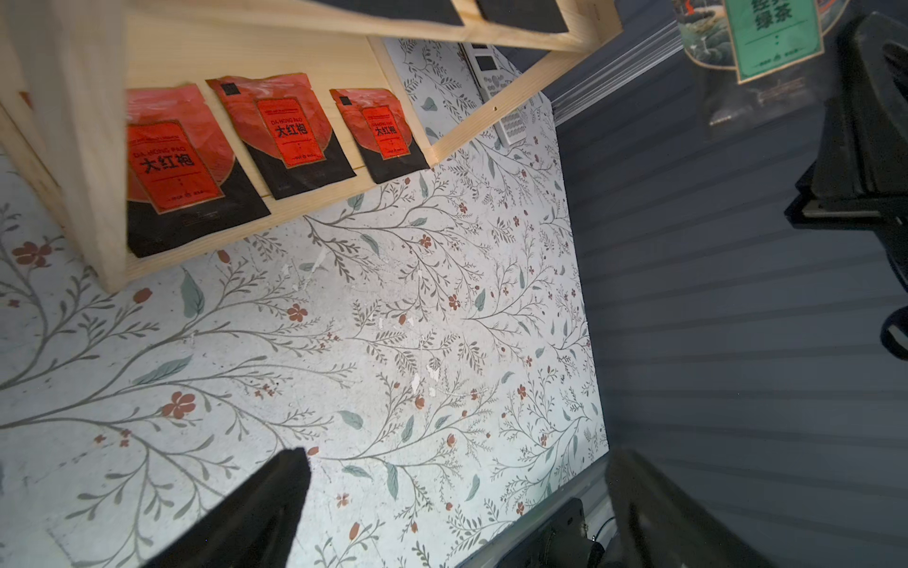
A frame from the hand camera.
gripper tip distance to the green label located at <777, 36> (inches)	9.0
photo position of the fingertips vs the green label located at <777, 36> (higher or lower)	lower
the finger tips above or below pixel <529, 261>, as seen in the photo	below
